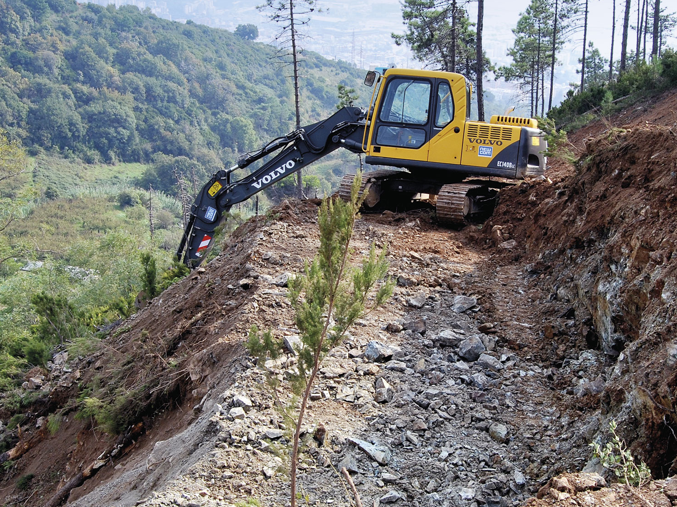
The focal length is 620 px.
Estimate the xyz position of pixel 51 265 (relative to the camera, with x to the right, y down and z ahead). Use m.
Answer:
(-16.83, 0.71, 37.21)

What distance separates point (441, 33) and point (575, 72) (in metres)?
32.0

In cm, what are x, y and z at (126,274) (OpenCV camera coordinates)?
(-869, 87, 2587)

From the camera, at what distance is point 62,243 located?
75.6 meters

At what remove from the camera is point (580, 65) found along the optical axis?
49.2 m

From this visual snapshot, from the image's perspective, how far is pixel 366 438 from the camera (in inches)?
205

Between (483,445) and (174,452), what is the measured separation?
2589 mm

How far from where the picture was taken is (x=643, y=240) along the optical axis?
21.3 feet

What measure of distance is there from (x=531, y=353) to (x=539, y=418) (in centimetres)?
137

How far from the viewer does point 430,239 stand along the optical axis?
1030cm

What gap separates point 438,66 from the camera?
3605 cm

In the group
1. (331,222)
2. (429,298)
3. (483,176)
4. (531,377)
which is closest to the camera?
(331,222)

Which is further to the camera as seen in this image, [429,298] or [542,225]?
[542,225]

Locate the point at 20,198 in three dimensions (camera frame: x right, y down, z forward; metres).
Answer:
(-11.33, -1.95, 22.71)

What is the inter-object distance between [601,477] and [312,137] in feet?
29.2

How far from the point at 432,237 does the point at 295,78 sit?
66.7 feet

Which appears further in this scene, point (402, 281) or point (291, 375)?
point (402, 281)

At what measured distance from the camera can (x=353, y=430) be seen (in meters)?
5.29

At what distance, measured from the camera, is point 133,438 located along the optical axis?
647 cm

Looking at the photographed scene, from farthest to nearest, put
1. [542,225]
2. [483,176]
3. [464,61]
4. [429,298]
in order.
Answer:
1. [464,61]
2. [483,176]
3. [542,225]
4. [429,298]

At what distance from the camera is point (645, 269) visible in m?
6.05

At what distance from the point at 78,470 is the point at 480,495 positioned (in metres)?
4.44

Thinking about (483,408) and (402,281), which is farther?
(402,281)
